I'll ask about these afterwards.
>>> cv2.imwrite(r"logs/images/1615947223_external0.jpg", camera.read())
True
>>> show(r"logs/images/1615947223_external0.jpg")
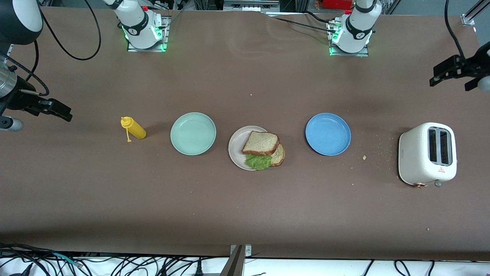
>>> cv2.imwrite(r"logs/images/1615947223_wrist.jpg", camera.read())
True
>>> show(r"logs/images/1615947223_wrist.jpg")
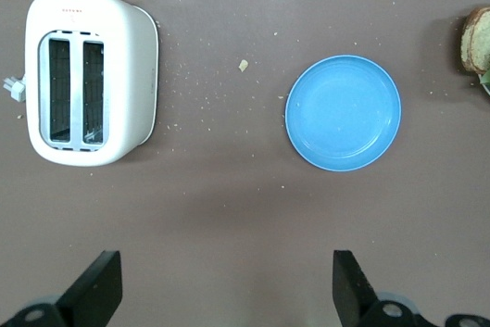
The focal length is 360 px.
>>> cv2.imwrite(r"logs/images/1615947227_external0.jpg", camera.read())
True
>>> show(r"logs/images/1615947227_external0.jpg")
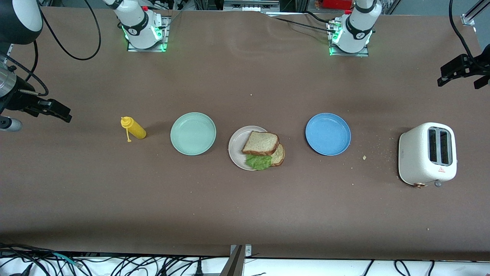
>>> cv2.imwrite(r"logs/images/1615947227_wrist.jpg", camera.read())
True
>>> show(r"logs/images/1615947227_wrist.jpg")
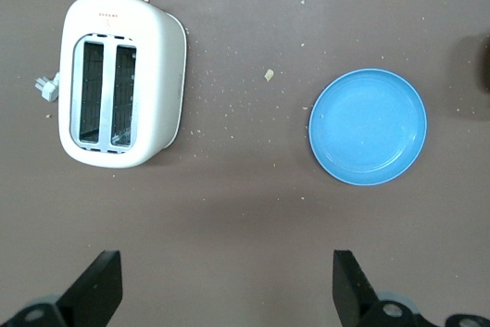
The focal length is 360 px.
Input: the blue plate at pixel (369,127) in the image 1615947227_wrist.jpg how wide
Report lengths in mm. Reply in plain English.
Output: Around 199 millimeters, I'd say.
